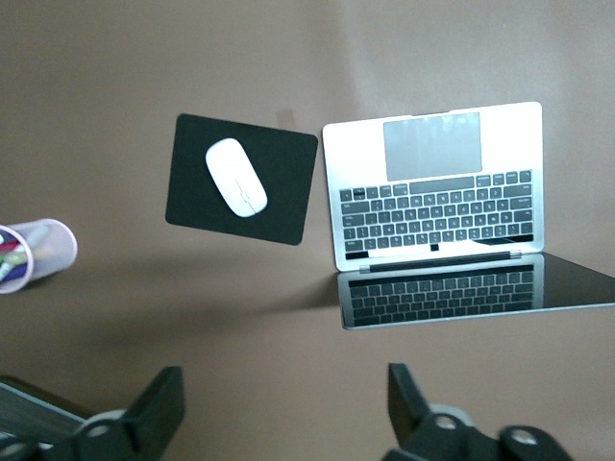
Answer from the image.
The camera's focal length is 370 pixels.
Q1. Left of the end effector or right of it, where's the laptop at <434, 191>?
A1. Confirmed: right.

Q2. Please tell me if, in the camera image, the end effector must shift up or down to be aimed at the laptop at <434, 191>.
A2. Up, in the camera frame.

Q3. Would the laptop at <434, 191> remain out ahead of the end effector after it moves 70 centimetres forward?
A3. no

